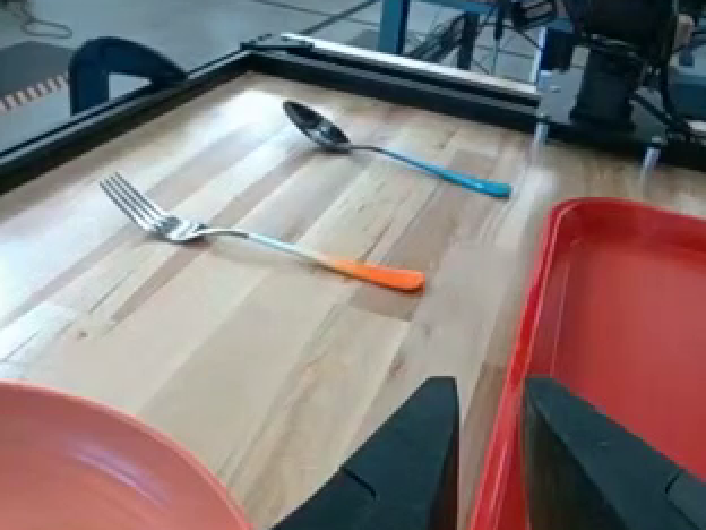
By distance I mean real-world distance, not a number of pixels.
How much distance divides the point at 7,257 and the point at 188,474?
9.08 inches

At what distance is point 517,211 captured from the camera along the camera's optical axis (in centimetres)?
55.3

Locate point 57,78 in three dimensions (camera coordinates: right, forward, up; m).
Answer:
(-1.281, 3.378, 0.816)

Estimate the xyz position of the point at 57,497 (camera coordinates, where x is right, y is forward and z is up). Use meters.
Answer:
(-0.105, 0.273, -0.084)

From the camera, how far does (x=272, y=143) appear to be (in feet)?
2.036

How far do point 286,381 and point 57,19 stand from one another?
433.3 centimetres

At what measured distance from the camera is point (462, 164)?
627mm

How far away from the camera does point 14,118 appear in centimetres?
291.5

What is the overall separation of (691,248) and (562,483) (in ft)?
1.626

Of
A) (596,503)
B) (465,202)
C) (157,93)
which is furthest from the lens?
(157,93)

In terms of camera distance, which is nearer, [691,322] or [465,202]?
[691,322]

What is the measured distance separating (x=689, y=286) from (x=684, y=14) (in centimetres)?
32.5

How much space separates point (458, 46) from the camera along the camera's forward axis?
2.733 m

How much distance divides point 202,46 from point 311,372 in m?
3.903

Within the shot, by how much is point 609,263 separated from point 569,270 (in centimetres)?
3.5

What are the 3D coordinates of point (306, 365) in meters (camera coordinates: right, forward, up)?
(-0.022, 0.369, -0.050)

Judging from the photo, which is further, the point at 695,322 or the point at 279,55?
the point at 279,55

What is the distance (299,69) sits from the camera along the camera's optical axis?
30.66 inches

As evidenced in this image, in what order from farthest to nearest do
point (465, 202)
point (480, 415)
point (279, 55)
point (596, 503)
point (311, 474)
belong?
point (279, 55) → point (465, 202) → point (480, 415) → point (311, 474) → point (596, 503)

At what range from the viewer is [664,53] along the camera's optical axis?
0.651 metres

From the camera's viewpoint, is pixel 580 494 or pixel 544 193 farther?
pixel 544 193

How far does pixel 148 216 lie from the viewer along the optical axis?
484 millimetres

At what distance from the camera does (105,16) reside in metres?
4.329
